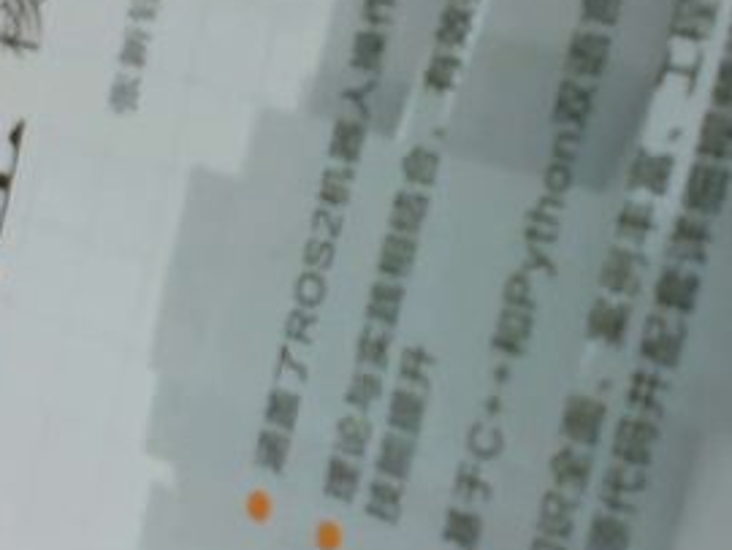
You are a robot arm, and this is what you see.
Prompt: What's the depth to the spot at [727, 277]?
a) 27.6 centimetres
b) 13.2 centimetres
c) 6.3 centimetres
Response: b)

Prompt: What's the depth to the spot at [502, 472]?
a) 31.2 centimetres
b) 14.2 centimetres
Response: b)

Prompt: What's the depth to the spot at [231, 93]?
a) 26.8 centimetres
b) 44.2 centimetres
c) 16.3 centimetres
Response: c)

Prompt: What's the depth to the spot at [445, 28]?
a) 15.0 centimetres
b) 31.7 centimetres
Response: a)

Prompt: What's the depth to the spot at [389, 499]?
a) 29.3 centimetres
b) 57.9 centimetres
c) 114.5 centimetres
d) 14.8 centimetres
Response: d)

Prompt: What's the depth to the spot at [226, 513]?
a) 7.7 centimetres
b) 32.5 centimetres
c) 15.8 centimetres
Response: c)

